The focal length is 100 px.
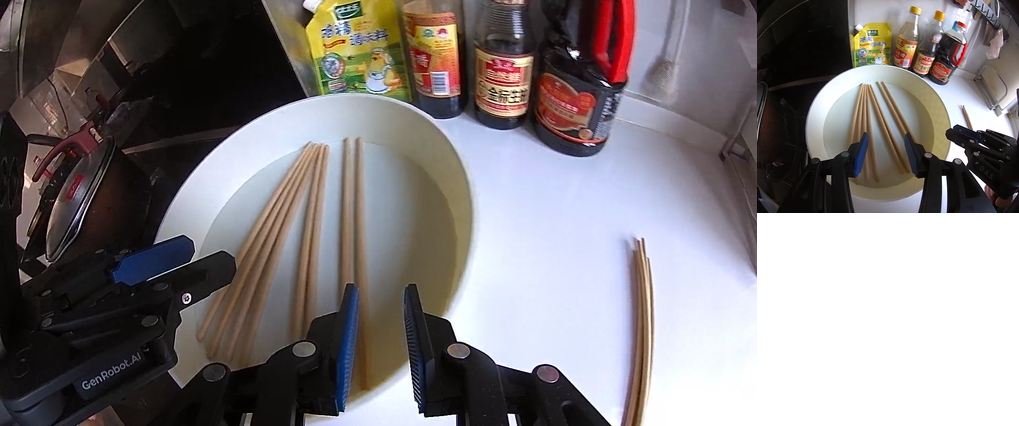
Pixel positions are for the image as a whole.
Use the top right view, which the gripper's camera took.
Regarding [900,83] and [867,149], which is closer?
[867,149]

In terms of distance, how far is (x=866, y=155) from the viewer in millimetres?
182

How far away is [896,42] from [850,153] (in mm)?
355

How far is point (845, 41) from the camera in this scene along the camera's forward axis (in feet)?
0.745

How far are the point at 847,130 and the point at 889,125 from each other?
0.310 ft

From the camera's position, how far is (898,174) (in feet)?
0.560

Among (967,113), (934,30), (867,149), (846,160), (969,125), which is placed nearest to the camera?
(846,160)

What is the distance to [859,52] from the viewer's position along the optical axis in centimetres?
31.0

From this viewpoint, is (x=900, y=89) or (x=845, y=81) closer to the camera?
(x=845, y=81)

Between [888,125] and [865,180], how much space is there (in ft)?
0.417

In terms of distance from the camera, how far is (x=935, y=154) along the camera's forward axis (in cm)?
18.0

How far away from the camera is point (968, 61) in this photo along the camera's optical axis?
373mm

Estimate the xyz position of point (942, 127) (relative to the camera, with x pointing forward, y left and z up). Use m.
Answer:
(0.204, -0.121, -0.045)

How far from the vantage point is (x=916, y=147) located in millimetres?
88

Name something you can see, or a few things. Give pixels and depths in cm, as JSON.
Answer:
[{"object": "white plate", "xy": [817, 107], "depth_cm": 18.3}, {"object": "chopsticks", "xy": [869, 117], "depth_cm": 22.9}]

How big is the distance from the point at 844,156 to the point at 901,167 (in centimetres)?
14.7

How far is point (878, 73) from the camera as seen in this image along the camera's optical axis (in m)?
0.270

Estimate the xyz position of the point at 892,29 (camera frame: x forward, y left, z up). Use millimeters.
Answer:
(278, -15, 256)
